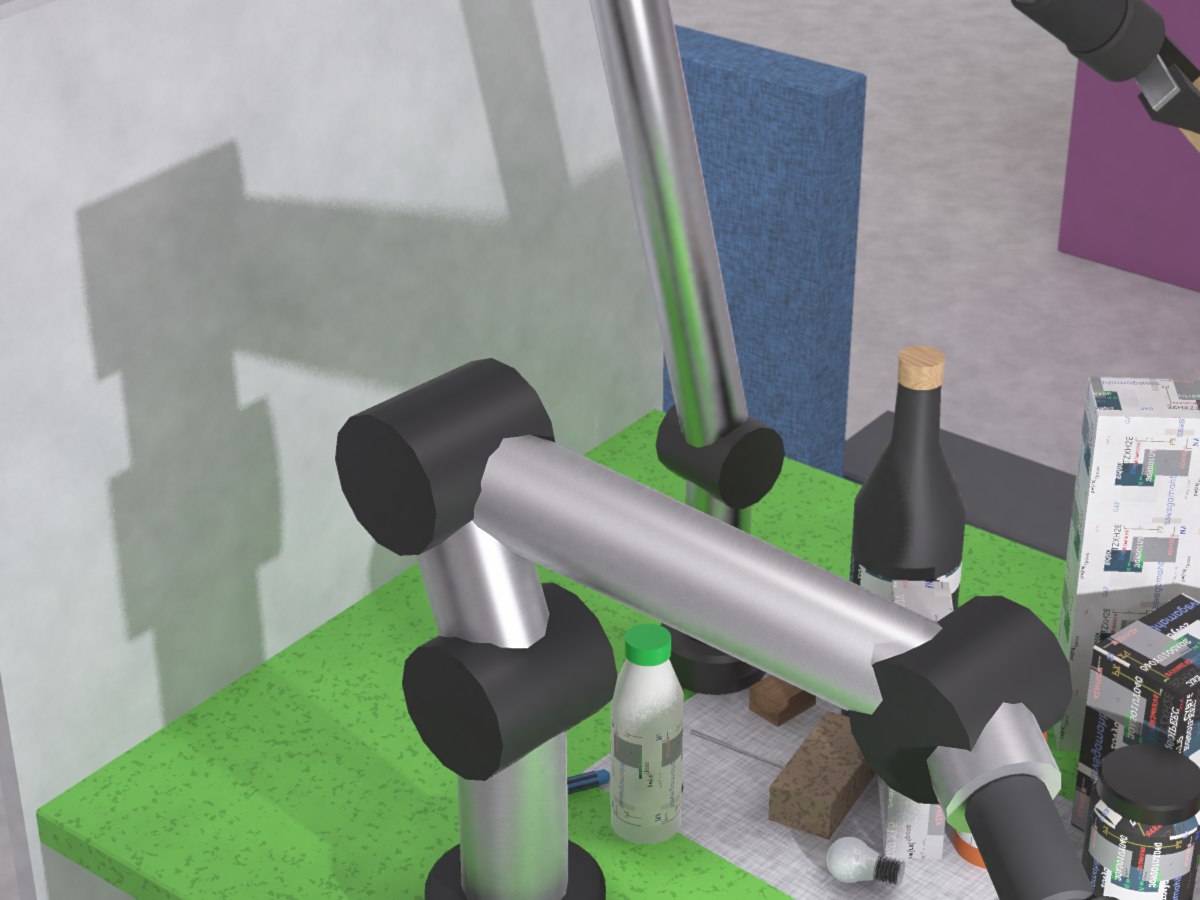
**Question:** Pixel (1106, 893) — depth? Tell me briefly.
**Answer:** The z-distance from the camera to pixel (1106, 893) is 144 centimeters.

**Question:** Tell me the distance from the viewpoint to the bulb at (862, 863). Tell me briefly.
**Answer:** The bulb at (862, 863) sits 151 centimeters from the camera.

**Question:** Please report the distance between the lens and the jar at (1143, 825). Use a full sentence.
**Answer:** The picture puts the jar at (1143, 825) at a depth of 141 centimeters.

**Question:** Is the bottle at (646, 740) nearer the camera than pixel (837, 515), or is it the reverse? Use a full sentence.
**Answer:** The nearer to the camera, of the bottle at (646, 740) and pixel (837, 515), is the bottle at (646, 740).

